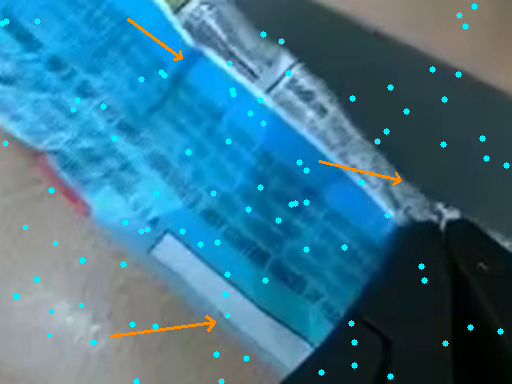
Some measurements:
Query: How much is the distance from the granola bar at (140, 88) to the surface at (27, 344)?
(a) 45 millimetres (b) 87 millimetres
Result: (a)
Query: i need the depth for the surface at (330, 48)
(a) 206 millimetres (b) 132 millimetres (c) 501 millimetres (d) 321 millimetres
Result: (b)
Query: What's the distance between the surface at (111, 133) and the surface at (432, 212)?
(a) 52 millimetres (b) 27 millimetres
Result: (a)
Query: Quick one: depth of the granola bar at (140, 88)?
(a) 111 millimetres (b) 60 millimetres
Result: (a)
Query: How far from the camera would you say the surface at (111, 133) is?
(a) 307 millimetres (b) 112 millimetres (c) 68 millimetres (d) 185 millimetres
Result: (b)
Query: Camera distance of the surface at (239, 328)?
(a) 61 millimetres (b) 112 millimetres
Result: (b)
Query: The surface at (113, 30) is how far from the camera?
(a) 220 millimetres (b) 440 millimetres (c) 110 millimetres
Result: (c)
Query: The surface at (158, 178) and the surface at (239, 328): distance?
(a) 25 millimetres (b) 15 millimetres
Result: (a)
